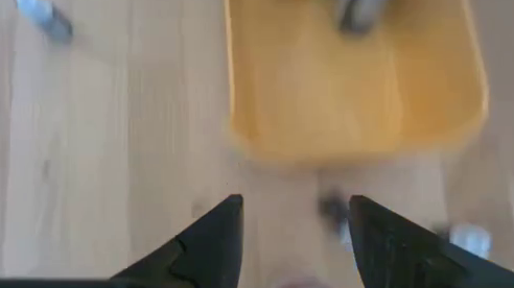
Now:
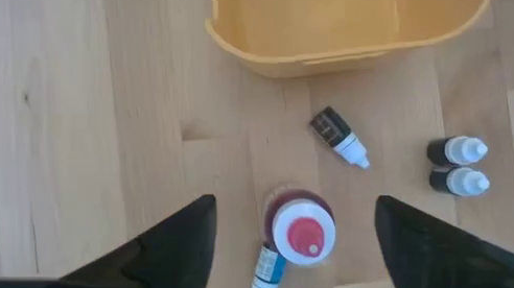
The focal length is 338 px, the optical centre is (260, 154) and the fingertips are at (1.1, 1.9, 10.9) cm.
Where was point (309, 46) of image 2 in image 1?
[317, 144]
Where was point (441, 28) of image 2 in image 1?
[441, 131]
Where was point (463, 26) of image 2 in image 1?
[459, 128]
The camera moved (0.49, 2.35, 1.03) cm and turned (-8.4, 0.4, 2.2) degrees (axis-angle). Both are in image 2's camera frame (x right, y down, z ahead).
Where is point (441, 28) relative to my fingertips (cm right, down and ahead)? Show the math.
Match in image 1: (441, 131)
Lens distortion: small
Corrected for the turn = (441, 131) rotated by (8.4, -0.4, -2.2) degrees = (440, 73)
Shift in y = 73 − 28 = 45 px
Pixels from centre = 73 − 154 = -81 px
Depth = (focal length × move down − pixels from centre × move ahead) ÷ shift = (338 × 2.35 − (-81) × 1.03) ÷ 45 = (794.3 − (-83.43)) ÷ 45 = 877.73 ÷ 45 = 19.5 cm
Right of the camera = (x − centre x) × depth ÷ focal length = (441 − 260) × 19.5 ÷ 338 = 10.4 cm
Down from the camera = (y − centre y) × depth ÷ focal length = (28 − 154) × 19.5 ÷ 338 = -7.3 cm
Offset = (right, down, depth) − fingertips = (10.4, -7.3, 19.5) − (1.1, 1.9, 10.9) = (9.3, -9.2, 8.6) cm
Is that point where the fingertips would close? no
